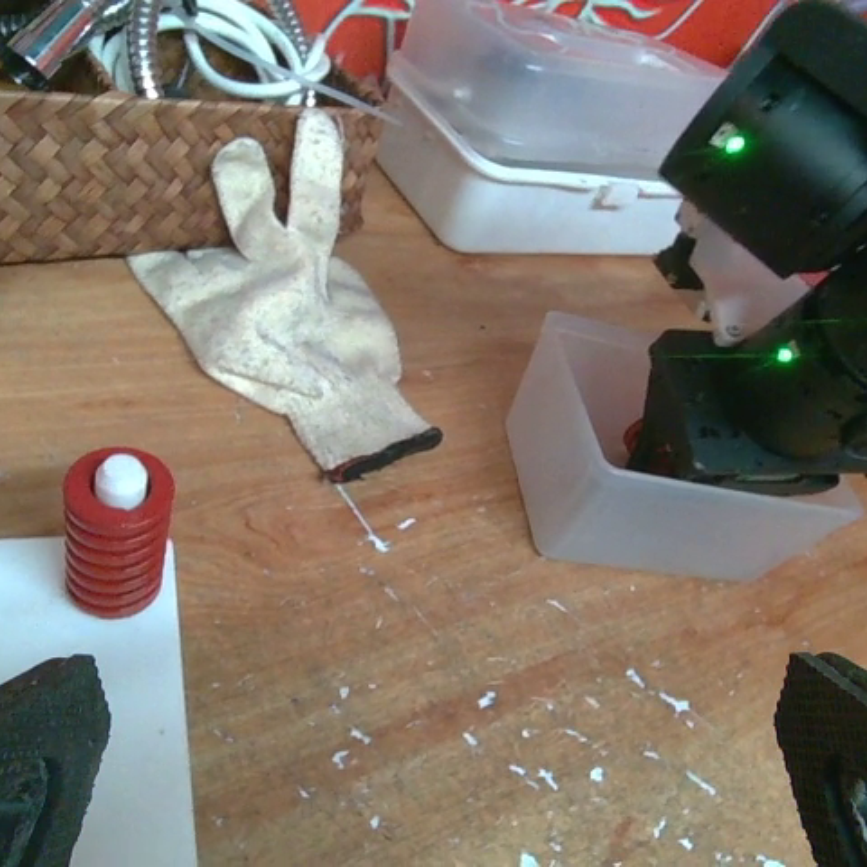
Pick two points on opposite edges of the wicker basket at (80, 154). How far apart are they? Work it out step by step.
Actual size ~ 7.8 cm
Edge pixels: (69, 93), (78, 258)
Apparent size = sqrt((78 - 69)**2 + (258 - 93)**2) = 165 px
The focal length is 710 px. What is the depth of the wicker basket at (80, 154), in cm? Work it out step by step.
Depth = focal length * actual size / apparent size = 710 * 7.8 / 165 = 33.6 cm
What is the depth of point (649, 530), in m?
0.314
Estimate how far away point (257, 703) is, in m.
0.241
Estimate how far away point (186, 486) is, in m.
0.292
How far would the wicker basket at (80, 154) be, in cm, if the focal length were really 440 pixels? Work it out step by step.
Depth = focal length * actual size / apparent size = 440 * 7.8 / 165 = 20.8 cm
